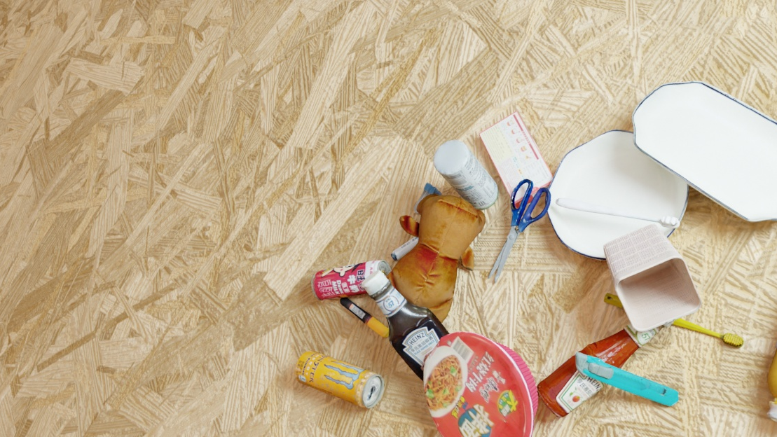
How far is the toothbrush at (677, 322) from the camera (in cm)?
88.1
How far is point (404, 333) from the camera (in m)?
0.943
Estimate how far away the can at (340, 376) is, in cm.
104.9
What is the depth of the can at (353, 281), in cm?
110.4
